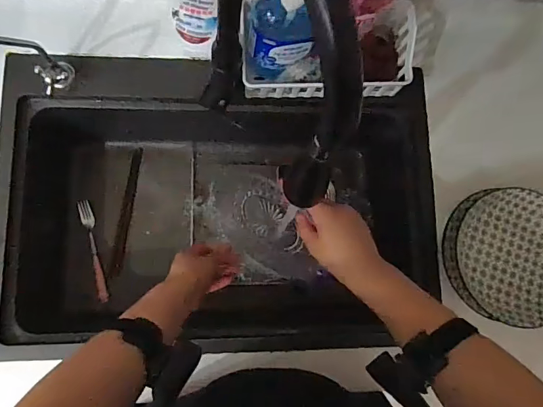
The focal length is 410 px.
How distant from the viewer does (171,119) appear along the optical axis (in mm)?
822

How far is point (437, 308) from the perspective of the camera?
0.438 meters

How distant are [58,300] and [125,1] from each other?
53.0 centimetres

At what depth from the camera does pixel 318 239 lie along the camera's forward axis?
494 mm

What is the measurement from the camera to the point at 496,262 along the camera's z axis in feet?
2.164

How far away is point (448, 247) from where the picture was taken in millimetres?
645

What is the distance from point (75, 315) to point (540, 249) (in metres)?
0.801

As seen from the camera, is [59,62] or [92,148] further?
[92,148]

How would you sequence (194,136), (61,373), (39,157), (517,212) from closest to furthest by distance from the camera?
(61,373)
(517,212)
(39,157)
(194,136)

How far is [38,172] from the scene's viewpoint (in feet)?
2.423

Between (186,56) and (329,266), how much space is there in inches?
16.64

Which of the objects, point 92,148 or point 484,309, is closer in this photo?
point 484,309

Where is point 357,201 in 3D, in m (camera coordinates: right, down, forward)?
(0.180, -0.005, 0.873)

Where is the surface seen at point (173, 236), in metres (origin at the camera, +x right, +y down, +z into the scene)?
(-0.193, 0.065, 0.811)

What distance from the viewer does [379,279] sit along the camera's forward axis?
0.461 metres

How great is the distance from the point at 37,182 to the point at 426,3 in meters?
0.792

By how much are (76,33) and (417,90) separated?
57.8cm

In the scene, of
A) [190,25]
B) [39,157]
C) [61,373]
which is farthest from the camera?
[39,157]

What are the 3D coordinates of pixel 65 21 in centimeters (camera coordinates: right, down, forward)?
(-33.6, -29.7, 65.8)

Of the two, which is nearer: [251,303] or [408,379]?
[408,379]

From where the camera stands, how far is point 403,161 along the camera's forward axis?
0.731 m

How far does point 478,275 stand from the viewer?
25.69 inches

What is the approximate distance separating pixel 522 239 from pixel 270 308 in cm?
42.0
